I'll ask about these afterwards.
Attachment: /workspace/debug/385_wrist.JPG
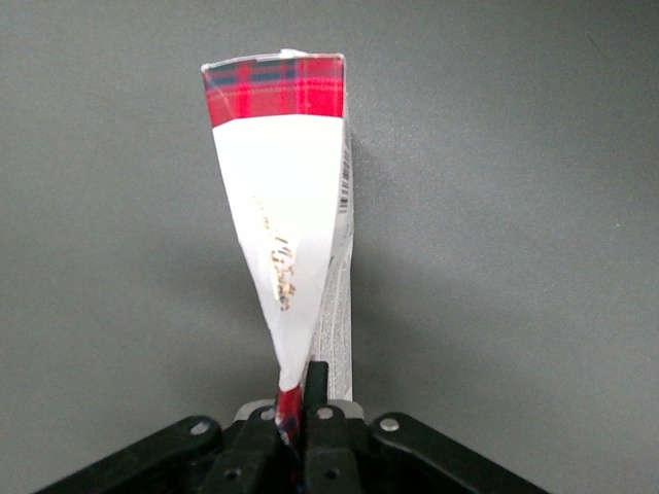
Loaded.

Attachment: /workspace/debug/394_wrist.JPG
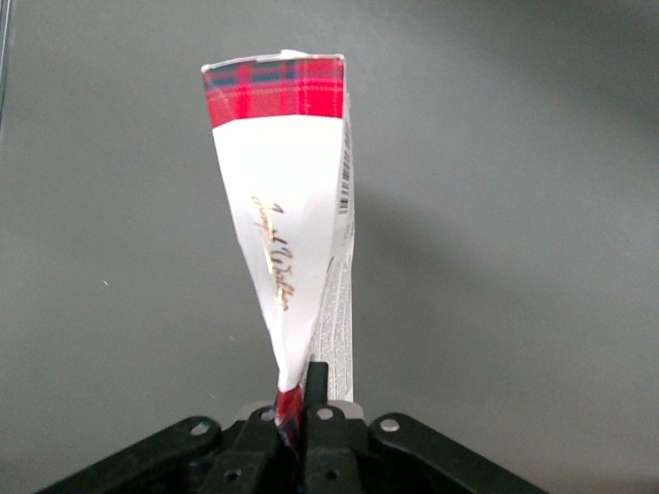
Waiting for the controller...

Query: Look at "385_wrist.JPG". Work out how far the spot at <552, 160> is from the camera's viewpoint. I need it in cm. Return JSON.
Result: {"estimate_cm": 20.9}
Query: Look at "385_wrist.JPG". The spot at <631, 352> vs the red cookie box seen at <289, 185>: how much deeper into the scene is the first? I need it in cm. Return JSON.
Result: {"estimate_cm": 9.9}
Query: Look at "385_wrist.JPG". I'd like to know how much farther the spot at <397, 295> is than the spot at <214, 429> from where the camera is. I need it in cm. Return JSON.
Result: {"estimate_cm": 11.0}
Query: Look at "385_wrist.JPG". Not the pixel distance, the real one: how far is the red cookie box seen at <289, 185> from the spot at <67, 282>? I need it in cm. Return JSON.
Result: {"estimate_cm": 18.4}
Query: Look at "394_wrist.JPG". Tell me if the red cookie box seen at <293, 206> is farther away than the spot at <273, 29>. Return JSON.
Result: {"estimate": false}
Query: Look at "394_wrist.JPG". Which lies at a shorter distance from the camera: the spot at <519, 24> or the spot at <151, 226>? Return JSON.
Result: {"estimate": "spot at <519, 24>"}
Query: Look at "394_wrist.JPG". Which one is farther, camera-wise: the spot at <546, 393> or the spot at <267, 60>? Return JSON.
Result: {"estimate": "spot at <546, 393>"}
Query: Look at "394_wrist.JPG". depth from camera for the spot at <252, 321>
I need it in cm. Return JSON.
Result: {"estimate_cm": 57.8}
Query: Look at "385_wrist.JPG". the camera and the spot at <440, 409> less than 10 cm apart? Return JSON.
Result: {"estimate": false}
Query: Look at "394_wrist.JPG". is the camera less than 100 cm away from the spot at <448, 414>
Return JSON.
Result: {"estimate": true}
